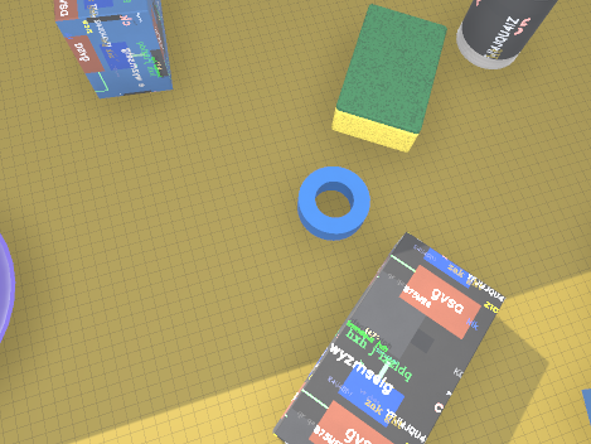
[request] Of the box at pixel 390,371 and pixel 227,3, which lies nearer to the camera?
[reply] The box at pixel 390,371 sits closer.
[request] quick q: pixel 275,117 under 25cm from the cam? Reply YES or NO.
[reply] NO.
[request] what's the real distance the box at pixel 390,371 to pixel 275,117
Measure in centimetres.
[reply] I get 24.0cm.
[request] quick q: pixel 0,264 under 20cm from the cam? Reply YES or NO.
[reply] NO.
